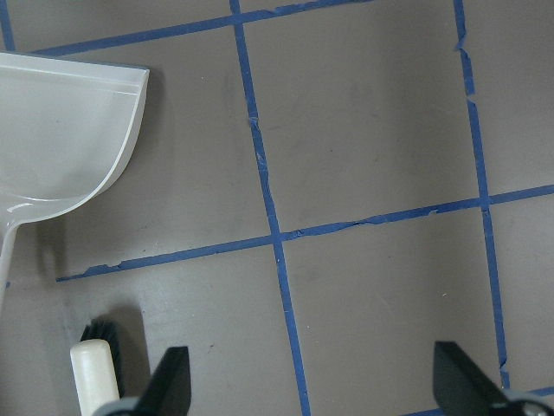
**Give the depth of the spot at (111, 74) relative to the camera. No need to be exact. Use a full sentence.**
The depth of the spot at (111, 74) is 42 cm.

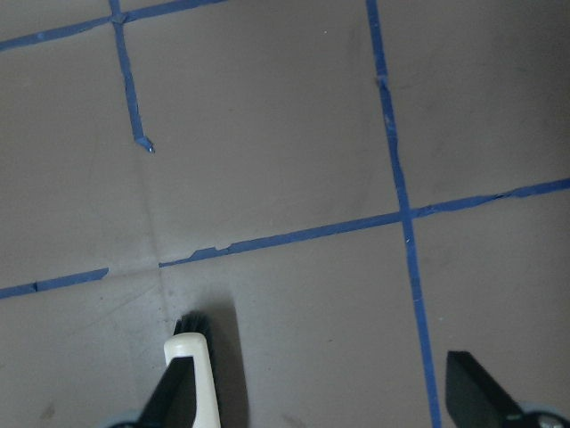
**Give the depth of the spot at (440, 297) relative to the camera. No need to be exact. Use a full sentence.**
The depth of the spot at (440, 297) is 44 cm.

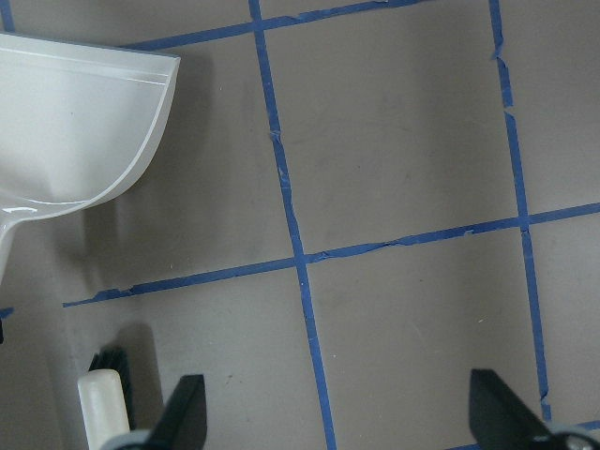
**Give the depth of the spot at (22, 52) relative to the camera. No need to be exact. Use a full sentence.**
The depth of the spot at (22, 52) is 43 cm.

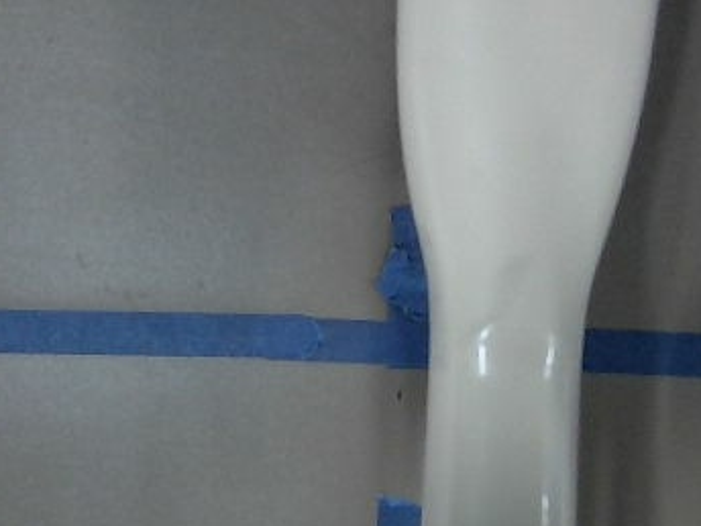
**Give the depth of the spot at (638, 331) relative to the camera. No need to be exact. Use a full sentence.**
The depth of the spot at (638, 331) is 20 cm.

